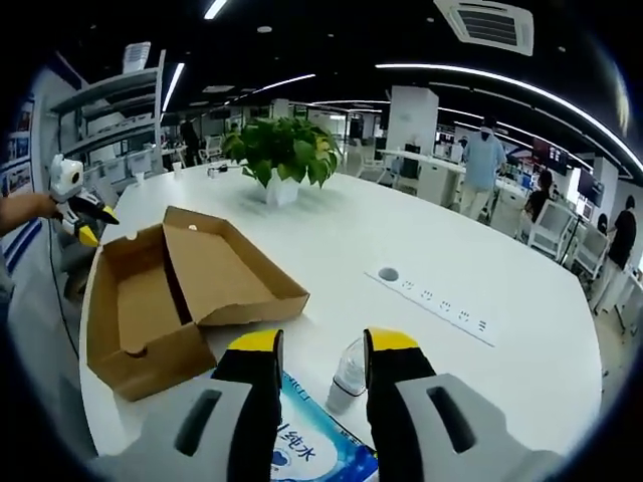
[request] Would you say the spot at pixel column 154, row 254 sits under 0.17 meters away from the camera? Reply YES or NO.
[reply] NO
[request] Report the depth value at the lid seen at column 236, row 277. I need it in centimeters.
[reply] 31.2 centimeters
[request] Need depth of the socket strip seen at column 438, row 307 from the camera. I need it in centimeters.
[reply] 32.0 centimeters
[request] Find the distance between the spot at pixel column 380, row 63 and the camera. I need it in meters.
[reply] 3.016 meters
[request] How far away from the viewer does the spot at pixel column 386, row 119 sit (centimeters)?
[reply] 508.2 centimeters
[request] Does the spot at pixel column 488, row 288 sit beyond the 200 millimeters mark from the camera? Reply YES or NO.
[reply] YES
